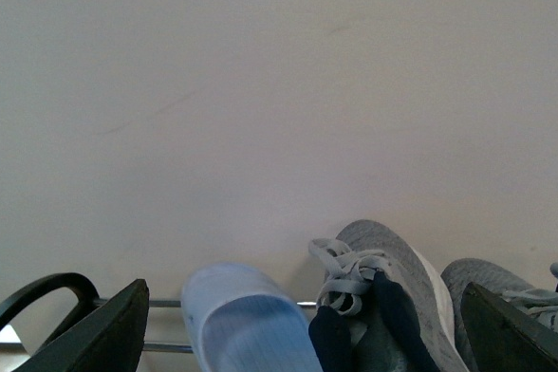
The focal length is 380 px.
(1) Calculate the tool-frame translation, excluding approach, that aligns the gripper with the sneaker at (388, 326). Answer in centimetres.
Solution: To line the gripper up with the sneaker at (388, 326) in its own frame, it should move 4.6 centimetres to the right and 6.8 centimetres down.
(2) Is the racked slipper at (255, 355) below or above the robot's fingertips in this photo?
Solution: In the photo, the racked slipper at (255, 355) is below the robot's fingertips.
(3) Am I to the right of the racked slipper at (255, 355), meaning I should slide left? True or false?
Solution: true
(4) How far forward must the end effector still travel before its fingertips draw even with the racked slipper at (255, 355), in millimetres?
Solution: 130 millimetres more.
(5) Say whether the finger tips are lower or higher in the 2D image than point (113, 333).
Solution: The finger tips are higher in the 2D image.
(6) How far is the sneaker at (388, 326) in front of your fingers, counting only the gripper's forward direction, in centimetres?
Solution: That'd be 5.1 centimetres.
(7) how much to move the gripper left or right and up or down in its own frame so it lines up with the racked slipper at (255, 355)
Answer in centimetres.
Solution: Move the gripper 2.4 centimetres to the left and 18.9 centimetres down.
